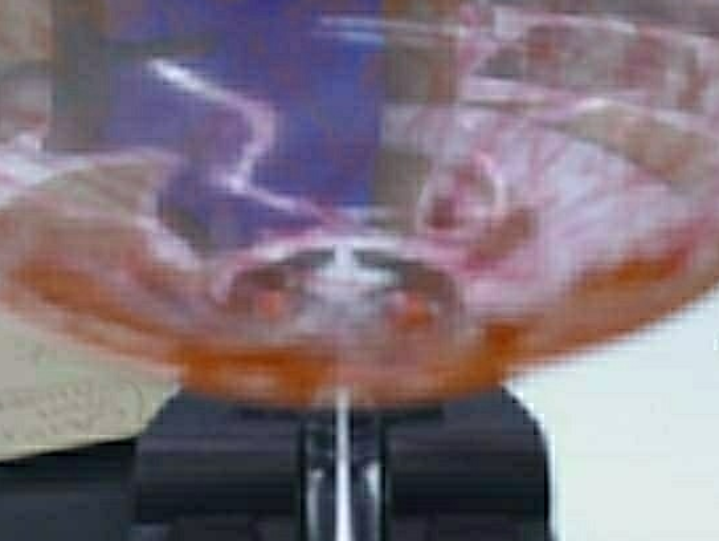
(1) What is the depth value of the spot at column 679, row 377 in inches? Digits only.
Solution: 30.6
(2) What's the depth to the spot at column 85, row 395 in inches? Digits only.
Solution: 29.3
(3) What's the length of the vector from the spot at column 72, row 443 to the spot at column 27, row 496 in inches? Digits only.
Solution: 2.0
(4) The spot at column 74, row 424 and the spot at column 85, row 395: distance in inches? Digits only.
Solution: 1.7
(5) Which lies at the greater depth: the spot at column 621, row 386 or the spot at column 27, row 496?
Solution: spot at column 621, row 386
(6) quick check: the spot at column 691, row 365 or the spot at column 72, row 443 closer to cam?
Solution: spot at column 72, row 443
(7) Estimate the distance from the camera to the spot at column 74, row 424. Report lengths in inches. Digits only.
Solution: 27.8
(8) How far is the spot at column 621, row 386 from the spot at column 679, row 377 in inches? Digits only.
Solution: 2.2
